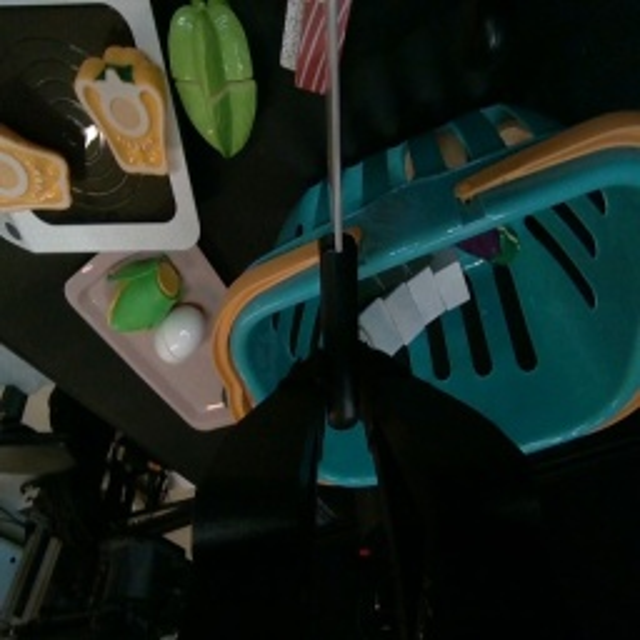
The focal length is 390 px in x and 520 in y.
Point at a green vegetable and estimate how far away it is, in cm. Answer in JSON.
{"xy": [211, 71], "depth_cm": 23.6}
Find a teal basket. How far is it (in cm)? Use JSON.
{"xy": [513, 301], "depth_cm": 33.7}
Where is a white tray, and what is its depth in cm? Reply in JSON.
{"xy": [76, 131], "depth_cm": 26.7}
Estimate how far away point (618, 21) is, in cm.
25.5
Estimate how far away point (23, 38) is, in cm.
23.5
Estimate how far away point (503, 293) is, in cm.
34.3
